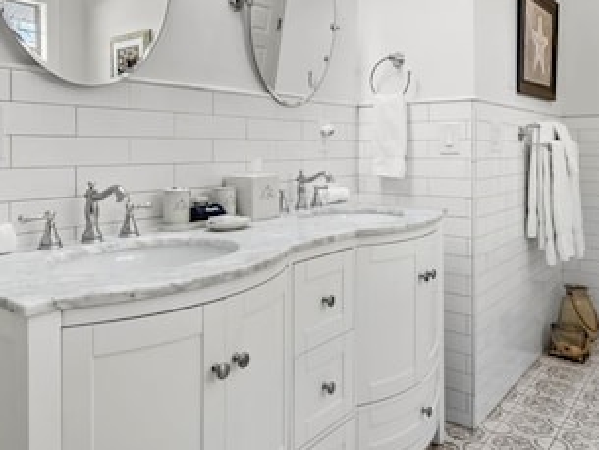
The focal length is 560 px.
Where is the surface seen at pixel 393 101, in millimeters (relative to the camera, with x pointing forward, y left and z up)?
(2349, -409, 541)

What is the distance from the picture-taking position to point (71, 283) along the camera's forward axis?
1.02m

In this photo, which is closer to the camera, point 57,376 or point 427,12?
point 57,376

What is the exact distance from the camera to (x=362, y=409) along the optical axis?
178 centimetres

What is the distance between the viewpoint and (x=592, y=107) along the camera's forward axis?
3239 mm

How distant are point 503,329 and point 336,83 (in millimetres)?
1353

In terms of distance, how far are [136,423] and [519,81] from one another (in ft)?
7.74

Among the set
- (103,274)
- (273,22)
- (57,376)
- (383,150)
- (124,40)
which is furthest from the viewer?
(383,150)

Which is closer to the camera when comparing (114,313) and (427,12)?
(114,313)

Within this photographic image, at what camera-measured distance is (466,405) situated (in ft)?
7.79

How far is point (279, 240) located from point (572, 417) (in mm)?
1724

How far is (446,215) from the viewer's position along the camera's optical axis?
7.66ft

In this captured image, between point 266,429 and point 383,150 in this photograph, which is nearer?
point 266,429

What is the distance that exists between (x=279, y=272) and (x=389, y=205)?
1236mm

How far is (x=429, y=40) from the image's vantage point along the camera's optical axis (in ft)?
7.49

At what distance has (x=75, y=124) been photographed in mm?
1470

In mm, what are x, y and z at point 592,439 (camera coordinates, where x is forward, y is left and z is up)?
(2264, -1136, -813)

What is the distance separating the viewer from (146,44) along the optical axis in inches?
62.9

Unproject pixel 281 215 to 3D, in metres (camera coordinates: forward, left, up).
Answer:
(2.05, 0.06, 0.05)

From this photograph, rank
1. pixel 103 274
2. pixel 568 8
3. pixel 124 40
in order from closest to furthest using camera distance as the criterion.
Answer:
1. pixel 103 274
2. pixel 124 40
3. pixel 568 8

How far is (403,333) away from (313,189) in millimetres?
686

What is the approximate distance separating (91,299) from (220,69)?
3.71ft

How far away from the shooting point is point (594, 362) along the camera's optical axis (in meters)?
3.05
